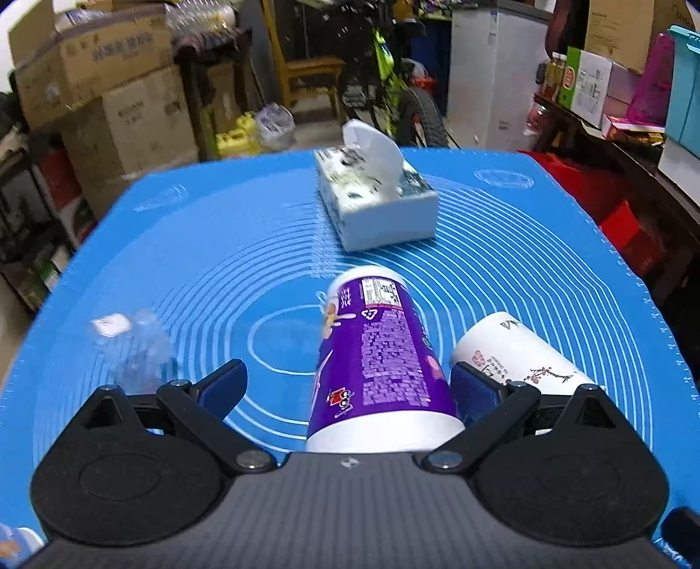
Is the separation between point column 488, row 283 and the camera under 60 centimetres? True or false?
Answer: true
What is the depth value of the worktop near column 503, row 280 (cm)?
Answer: 26.5 centimetres
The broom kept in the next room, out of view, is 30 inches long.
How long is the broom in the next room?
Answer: 30 inches
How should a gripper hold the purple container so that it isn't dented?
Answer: Gently, around its sides
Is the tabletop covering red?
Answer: No, it's blue
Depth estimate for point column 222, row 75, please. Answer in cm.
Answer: 120.5 centimetres
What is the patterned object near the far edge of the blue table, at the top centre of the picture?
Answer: A tissue box
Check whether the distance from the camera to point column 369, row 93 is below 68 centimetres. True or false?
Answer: false
